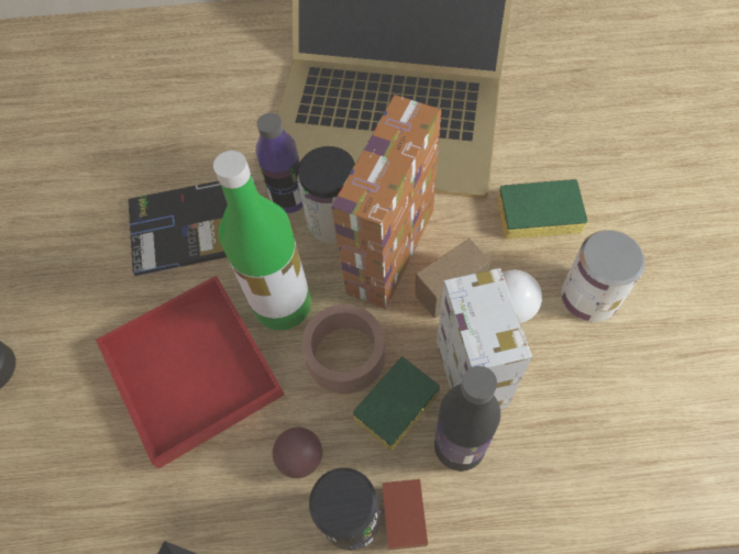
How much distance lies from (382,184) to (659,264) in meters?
0.415

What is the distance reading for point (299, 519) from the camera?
762 mm

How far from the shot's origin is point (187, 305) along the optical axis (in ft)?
2.911

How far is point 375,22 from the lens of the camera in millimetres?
1019

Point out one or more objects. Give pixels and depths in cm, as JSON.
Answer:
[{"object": "box", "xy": [387, 200], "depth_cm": 70.3}, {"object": "book", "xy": [176, 228], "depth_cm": 93.4}, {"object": "bottle", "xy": [261, 247], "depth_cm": 69.5}, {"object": "tray", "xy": [188, 370], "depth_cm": 84.5}]

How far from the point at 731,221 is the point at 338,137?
0.557 meters

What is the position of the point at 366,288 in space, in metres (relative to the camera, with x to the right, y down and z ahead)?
(-0.003, 0.014, 0.843)

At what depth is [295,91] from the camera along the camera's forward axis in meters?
1.036

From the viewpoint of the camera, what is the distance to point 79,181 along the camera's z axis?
0.990m

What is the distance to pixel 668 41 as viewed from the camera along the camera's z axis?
1.067 metres

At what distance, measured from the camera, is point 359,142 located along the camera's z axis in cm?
98.6

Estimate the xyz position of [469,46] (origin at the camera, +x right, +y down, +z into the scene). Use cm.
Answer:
(14.9, -34.5, 101.5)

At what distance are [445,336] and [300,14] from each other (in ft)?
1.867

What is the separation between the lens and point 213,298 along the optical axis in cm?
89.0

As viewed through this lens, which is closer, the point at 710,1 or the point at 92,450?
the point at 92,450

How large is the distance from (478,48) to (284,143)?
36.7 centimetres

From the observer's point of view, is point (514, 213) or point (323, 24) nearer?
point (514, 213)

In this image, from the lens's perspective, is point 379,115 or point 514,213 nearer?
point 514,213
